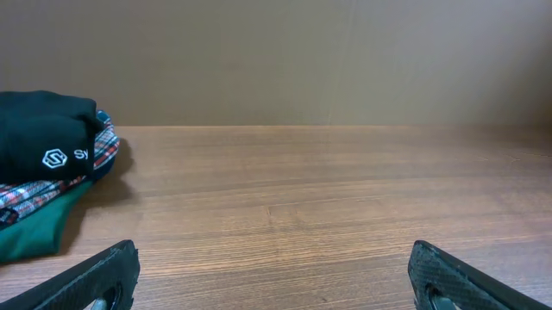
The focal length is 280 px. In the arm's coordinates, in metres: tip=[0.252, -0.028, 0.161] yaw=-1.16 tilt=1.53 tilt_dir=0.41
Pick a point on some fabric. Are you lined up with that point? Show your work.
Fabric: pixel (31, 238)
Spot straight below the gripper: below the image
Offset right in the image ~ -0.234 m
Offset up in the image ~ 0.136 m
Image right, in the arm's axes = (cos(yaw), sin(yaw)) = (cos(-1.16), sin(-1.16)) = (0.399, -0.917)
Image up, in the arm's axes = (-sin(yaw), cos(yaw)) = (0.917, 0.399)
Move = offset right * image right + offset up * image up = -0.234 * (0.399, -0.917) + 0.136 * (0.917, 0.399) = (0.031, 0.269) m
New position = tip + move = (0.252, -0.028) + (0.031, 0.269) = (0.283, 0.241) m
Length of the move = sqrt(0.031**2 + 0.269**2) = 0.271 m
Lined up (within 0.02 m)? 0.271 >= 0.02, so no
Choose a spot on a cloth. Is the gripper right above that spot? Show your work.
Cloth: pixel (50, 125)
Spot straight below the gripper: below the image
Offset right in the image ~ -0.270 m
Offset up in the image ~ 0.246 m
Image right, in the arm's axes = (cos(yaw), sin(yaw)) = (cos(-1.16), sin(-1.16)) = (0.399, -0.917)
Image up, in the arm's axes = (-sin(yaw), cos(yaw)) = (0.917, 0.399)
Move = offset right * image right + offset up * image up = -0.270 * (0.399, -0.917) + 0.246 * (0.917, 0.399) = (0.118, 0.346) m
New position = tip + move = (0.252, -0.028) + (0.118, 0.346) = (0.370, 0.318) m
Length of the move = sqrt(0.118**2 + 0.346**2) = 0.366 m
Lined up (within 0.02 m)? 0.366 >= 0.02, so no
